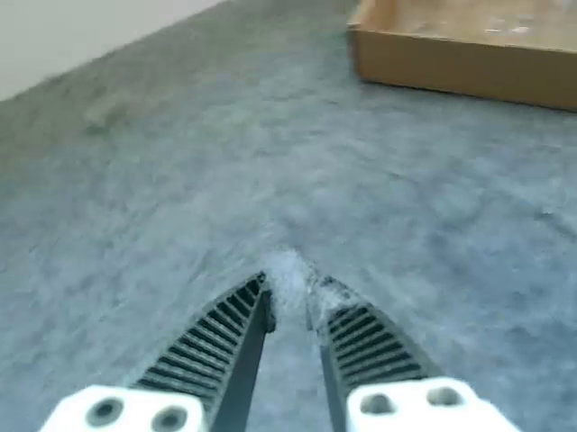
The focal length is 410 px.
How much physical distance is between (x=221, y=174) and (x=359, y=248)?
10.7 cm

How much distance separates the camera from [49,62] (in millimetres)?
390

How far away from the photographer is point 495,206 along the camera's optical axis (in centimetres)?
21.3

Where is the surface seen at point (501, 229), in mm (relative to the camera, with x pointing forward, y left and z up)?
(205, -107, -7)

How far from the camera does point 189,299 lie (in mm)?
217

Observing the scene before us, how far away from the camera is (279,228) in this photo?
23.2 centimetres

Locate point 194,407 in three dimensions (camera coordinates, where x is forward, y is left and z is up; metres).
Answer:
(0.074, 0.017, -0.035)

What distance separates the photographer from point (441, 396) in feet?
0.255

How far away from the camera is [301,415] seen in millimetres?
173

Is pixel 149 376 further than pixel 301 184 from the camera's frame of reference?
No

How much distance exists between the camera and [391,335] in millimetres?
97

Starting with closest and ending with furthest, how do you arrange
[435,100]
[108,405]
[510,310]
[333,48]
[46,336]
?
1. [108,405]
2. [510,310]
3. [46,336]
4. [435,100]
5. [333,48]

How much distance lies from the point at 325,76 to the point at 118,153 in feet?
0.540

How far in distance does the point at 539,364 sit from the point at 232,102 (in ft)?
0.829

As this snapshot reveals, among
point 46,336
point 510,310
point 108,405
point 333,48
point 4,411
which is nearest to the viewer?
point 108,405

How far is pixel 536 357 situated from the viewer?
0.167 meters

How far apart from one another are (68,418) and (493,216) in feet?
0.665

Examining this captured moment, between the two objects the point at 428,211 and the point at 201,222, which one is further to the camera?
the point at 201,222

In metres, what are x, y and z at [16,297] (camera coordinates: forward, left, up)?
(0.242, 0.161, -0.049)

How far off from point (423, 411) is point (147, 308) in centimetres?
17.8

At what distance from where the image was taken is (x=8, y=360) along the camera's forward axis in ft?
0.715

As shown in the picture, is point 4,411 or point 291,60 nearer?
point 4,411

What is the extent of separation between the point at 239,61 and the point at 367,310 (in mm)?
288
